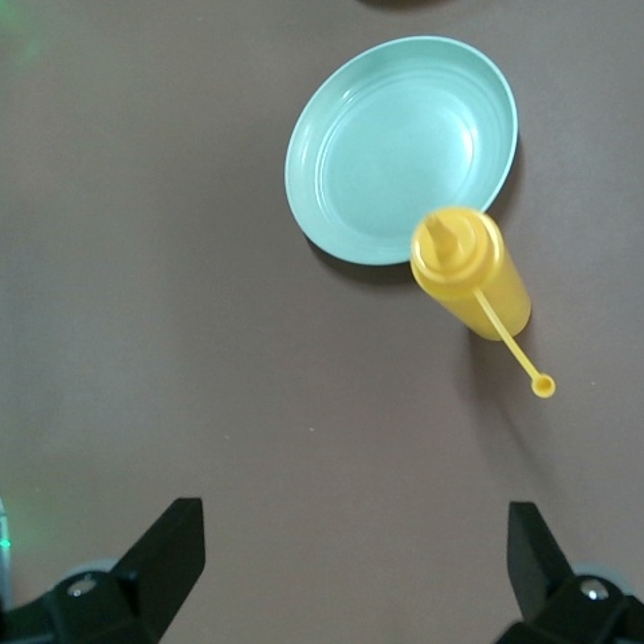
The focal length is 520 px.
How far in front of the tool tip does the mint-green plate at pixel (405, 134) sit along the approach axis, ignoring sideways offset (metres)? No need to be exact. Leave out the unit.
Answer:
0.30
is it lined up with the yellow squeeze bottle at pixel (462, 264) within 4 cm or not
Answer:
no
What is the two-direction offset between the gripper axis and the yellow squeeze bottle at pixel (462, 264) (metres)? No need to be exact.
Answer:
right by 0.04; up by 0.08
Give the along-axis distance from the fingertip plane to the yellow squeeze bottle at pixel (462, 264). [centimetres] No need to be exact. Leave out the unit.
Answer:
8
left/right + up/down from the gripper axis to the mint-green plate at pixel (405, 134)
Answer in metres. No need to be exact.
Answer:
right by 0.02; up by 0.19
